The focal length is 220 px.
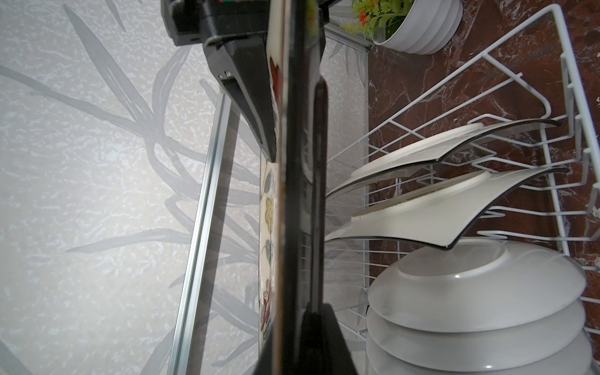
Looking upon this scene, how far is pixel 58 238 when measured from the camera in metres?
0.40

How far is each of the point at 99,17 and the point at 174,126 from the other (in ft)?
0.87

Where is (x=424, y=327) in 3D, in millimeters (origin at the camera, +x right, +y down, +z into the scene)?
(106, 112, 187)

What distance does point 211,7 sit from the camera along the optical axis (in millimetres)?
109

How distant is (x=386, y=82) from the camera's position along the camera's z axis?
1.886 feet

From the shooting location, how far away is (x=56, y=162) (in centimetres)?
41.8

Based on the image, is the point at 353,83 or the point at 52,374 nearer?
the point at 52,374

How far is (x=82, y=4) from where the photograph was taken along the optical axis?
1.598 feet

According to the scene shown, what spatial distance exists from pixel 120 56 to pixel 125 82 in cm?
5.8

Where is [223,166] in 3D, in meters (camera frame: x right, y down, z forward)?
(-0.173, -0.044, 0.518)

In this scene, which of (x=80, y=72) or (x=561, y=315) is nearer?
(x=561, y=315)

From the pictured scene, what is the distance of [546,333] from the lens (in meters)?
0.15

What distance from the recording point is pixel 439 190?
20.4 centimetres

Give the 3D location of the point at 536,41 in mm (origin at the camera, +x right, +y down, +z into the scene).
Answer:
(311, -179, 284)

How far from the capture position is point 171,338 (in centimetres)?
42.0

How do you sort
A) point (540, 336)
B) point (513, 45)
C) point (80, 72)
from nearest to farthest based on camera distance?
1. point (540, 336)
2. point (513, 45)
3. point (80, 72)

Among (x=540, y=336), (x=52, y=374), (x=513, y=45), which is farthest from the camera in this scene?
(x=52, y=374)

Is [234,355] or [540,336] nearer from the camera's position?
[540,336]

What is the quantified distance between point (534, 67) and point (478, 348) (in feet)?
1.09

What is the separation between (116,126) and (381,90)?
0.61 metres

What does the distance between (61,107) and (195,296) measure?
0.42m

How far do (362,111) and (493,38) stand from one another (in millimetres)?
370

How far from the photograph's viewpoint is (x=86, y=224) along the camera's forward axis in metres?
0.41
